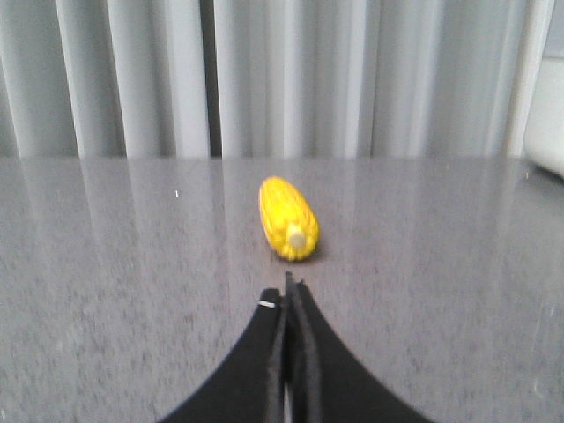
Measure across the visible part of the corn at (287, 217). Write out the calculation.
Actual span ≈ 4.9 cm
Opposite edges: (263, 226), (311, 209)
Span in pixels = √((311 − 263)² + (226 − 209)²) = 51 px
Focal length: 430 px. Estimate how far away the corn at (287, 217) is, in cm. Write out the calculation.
Depth = focal length × actual span / span in pixels = 430 × 4.9 / 51 = 41.3 cm
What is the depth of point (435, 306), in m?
0.335
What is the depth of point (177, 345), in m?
0.292
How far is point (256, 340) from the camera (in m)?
0.085
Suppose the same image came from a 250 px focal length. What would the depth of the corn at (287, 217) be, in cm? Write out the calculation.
Depth = focal length × actual span / span in pixels = 250 × 4.9 / 51 = 24.0 cm
